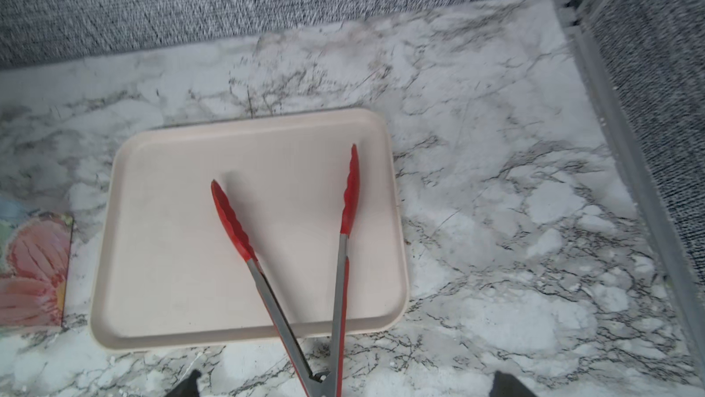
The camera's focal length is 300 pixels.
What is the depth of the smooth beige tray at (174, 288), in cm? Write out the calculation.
Actual size ≈ 31.1 cm
Edges: (102, 240), (399, 217)
Size in the image = √((399 - 102)² + (240 - 217)²) = 298 px
Depth = focal length × actual size / size in the image = 300 × 31.1 / 298 = 31.3 cm
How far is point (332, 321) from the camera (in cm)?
28.3
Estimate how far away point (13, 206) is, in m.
0.27
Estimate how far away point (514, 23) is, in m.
0.37
